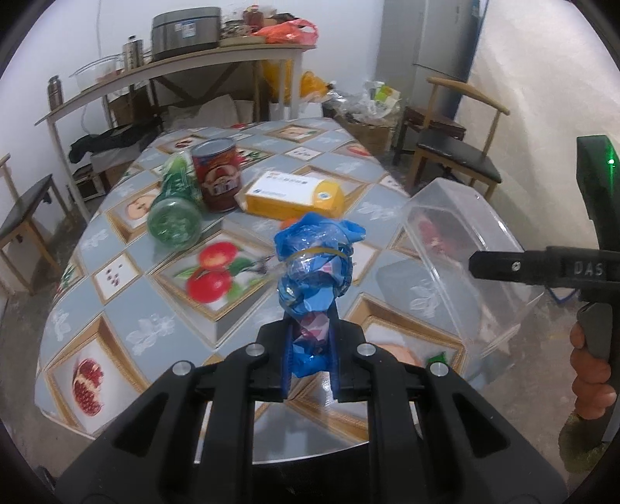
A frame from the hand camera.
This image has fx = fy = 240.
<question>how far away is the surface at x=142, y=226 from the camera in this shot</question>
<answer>29.2 cm</answer>
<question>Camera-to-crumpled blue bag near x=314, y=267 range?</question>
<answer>9.4 cm</answer>
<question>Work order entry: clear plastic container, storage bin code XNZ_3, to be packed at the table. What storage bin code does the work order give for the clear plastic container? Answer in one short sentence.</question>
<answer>The storage bin code is XNZ_3.</answer>
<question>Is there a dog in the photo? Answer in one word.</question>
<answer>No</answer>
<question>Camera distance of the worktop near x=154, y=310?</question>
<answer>20.6 cm</answer>
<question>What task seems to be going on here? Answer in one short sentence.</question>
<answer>A gripper is holding a blue plastic bundle while a second tool holds a clear container, perhaps to put the bundle inside.</answer>
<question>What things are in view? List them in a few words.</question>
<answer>Tables, chairs, green bottle, can, yellow package, blue bundle, clear container, large pot</answer>
